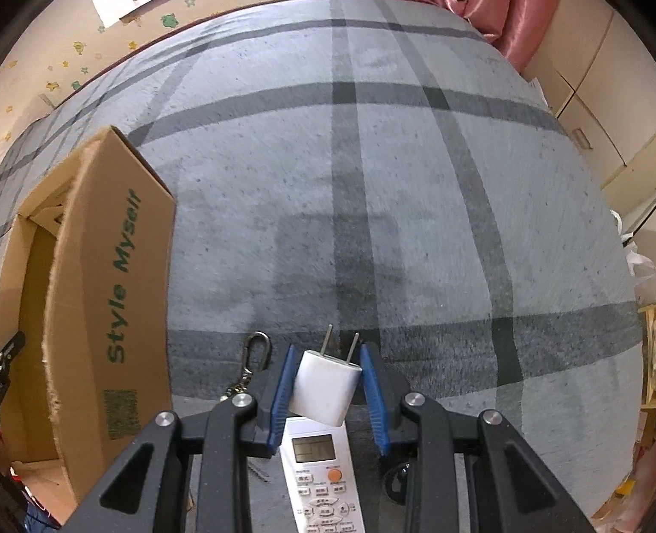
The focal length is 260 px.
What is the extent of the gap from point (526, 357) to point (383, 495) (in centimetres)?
15.1

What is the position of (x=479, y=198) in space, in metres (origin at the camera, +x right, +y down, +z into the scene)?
(0.137, -0.063, 0.205)

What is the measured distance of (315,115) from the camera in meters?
0.254

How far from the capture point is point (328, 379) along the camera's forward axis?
10.1 cm

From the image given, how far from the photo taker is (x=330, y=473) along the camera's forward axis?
0.434 ft

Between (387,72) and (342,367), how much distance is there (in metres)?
0.370

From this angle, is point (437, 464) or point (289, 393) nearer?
point (437, 464)

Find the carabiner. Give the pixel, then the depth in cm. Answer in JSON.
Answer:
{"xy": [256, 351], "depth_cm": 17.6}

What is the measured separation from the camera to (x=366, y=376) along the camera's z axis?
10.2 centimetres

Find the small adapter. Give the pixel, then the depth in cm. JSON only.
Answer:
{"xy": [327, 385], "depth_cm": 10.1}

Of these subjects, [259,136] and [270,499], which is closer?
[270,499]

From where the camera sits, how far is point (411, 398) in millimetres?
74

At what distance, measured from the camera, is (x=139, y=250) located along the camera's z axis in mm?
163

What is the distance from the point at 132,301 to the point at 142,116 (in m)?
0.360

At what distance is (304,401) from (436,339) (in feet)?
0.358

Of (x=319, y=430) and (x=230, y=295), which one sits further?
(x=230, y=295)

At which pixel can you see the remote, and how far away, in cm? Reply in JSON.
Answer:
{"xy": [322, 481], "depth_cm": 13.0}

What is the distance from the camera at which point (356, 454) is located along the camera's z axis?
145 mm

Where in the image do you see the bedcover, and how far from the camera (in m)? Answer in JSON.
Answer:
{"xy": [418, 191], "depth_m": 0.211}

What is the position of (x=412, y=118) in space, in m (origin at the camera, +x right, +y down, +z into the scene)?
(0.092, -0.164, 0.246)

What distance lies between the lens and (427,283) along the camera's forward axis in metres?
0.182
